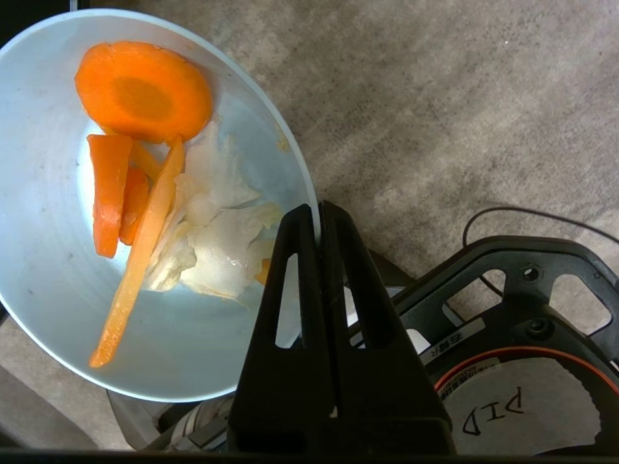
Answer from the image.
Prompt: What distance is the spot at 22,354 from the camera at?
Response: 90.5 cm

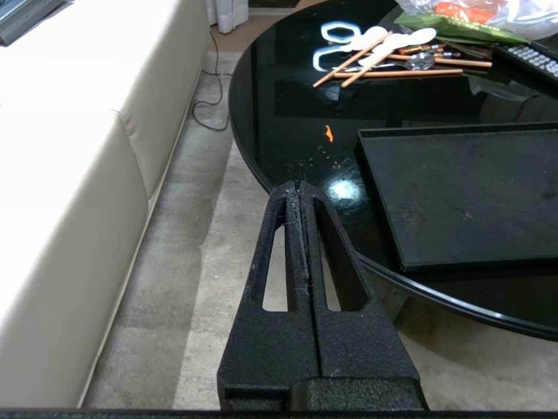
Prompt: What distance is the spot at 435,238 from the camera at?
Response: 46.7 cm

